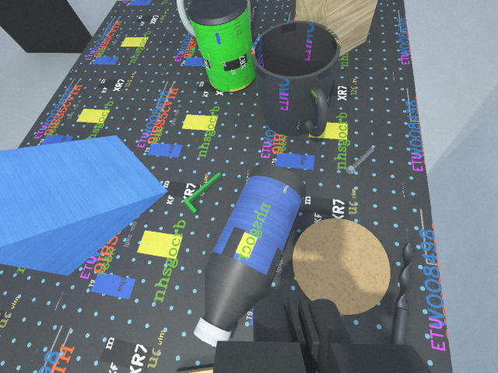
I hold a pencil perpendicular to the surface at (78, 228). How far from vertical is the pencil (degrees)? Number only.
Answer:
90
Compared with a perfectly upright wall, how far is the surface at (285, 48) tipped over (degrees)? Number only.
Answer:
2
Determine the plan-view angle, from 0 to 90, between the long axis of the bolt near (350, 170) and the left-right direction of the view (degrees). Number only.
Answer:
42
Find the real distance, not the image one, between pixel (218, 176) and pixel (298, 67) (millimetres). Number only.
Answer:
179
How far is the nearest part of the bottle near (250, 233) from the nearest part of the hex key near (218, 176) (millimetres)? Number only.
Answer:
49
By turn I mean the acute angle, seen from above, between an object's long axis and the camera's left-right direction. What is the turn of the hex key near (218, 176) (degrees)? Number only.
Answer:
43
